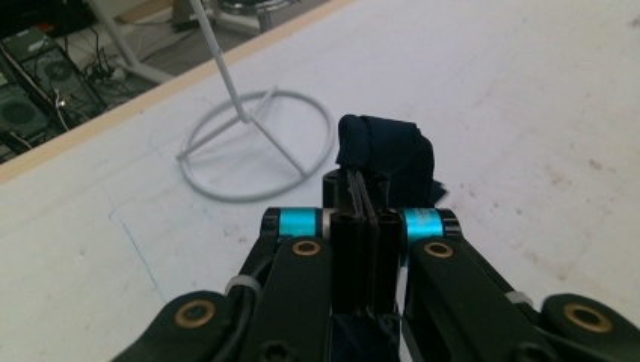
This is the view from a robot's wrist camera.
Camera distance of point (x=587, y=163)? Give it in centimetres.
It's roughly 23.6 cm from the lens.

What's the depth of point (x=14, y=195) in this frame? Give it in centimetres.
I'd estimate 29.1 cm.

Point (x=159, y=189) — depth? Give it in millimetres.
Approximately 273 mm.

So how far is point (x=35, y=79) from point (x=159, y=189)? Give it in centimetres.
My estimate is 142.5 cm.

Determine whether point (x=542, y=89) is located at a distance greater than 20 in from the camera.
Nope

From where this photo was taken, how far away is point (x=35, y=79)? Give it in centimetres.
Estimated at 124.9 cm.

